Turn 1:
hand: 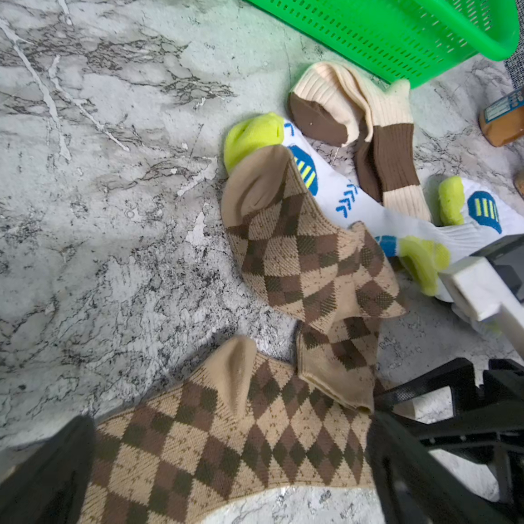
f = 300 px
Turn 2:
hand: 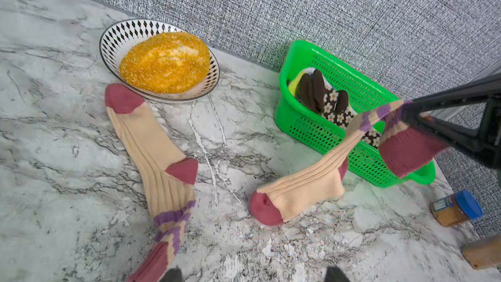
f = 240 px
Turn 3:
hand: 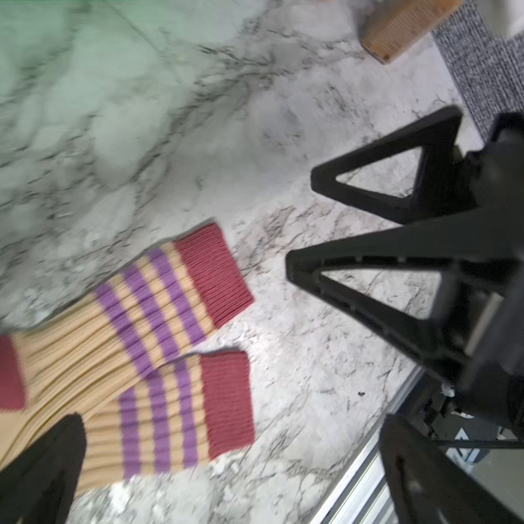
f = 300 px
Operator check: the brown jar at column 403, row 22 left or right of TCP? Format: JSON {"value": "right"}
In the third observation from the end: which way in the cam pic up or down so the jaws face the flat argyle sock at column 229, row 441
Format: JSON {"value": "down"}
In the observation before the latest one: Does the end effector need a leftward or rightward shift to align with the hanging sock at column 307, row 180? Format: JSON {"value": "right"}
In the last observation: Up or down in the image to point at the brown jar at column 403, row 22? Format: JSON {"value": "up"}
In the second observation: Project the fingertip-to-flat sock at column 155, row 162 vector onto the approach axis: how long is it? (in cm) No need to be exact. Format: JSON {"value_cm": 23}
